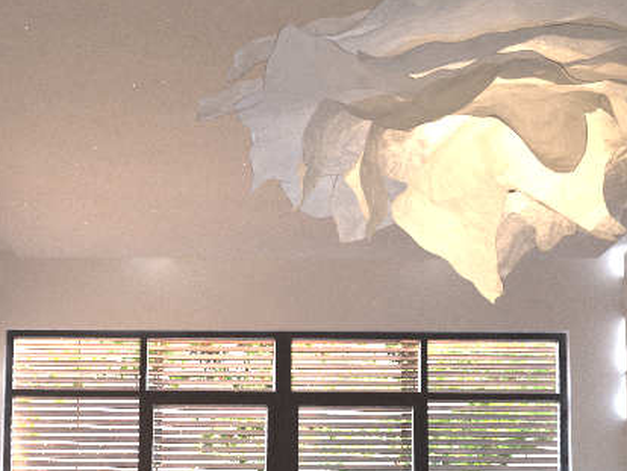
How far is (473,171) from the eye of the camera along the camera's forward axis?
238 centimetres

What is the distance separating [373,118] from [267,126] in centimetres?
38

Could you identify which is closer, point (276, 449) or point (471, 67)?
point (471, 67)

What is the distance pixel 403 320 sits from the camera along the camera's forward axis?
11.0 metres

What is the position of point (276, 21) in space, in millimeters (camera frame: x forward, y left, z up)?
(6262, 177, 950)

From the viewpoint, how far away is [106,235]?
9945mm

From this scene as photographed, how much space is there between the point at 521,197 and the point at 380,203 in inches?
17.0

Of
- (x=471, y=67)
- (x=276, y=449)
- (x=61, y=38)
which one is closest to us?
(x=471, y=67)

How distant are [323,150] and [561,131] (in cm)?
43

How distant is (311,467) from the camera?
10.8 m

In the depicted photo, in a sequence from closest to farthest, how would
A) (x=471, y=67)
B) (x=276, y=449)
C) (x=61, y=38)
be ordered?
(x=471, y=67), (x=61, y=38), (x=276, y=449)

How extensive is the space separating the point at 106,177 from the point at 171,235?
1496mm

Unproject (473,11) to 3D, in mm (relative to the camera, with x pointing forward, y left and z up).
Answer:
(2371, -263, 369)

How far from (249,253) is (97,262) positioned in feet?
4.33

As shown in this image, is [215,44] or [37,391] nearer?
[215,44]

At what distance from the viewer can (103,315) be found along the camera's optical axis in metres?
10.8

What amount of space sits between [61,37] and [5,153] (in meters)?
1.84

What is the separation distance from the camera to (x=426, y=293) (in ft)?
36.2

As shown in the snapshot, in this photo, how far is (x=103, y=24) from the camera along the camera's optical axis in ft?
20.5

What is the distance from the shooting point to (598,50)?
7.88 feet

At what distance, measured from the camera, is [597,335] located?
11023mm

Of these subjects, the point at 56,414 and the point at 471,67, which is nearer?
the point at 471,67

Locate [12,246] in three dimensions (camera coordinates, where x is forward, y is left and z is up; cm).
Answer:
(1023, 230, -7)
